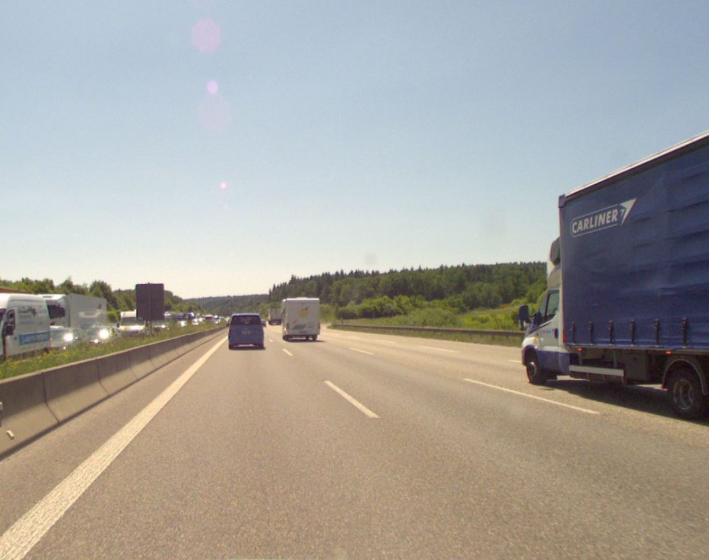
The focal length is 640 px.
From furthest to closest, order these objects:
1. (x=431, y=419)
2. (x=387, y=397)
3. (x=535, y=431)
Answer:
(x=387, y=397) > (x=431, y=419) > (x=535, y=431)

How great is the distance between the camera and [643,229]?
36.5 ft

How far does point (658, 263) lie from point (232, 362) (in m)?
14.4

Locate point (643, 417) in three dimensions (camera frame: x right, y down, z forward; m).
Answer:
(3.97, 1.98, 10.07)

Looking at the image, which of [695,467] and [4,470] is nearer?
[4,470]

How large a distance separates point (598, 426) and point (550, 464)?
279 centimetres

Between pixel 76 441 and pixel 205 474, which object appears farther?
pixel 76 441

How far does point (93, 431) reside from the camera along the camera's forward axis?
26.3 ft

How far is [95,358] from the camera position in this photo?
11.8 m

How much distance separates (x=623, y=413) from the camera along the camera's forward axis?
34.1 feet

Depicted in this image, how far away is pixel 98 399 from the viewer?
1106 centimetres

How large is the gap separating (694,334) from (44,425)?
29.7 ft

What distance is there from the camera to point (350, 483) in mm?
5805

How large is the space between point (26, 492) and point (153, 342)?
15.1 m

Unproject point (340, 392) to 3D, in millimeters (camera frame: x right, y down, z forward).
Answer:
(-400, 2215, 12747)

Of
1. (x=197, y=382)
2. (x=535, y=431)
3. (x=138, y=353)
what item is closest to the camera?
(x=535, y=431)

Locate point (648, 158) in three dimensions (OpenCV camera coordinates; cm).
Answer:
(430, -180, 1102)

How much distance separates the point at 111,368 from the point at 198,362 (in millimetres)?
8671

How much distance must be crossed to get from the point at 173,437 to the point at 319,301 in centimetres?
3567

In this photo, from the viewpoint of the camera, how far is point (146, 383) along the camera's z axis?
14.3m

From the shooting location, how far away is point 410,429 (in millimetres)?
8609

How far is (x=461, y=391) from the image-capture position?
13.4 meters

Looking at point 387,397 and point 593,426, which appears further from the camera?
point 387,397
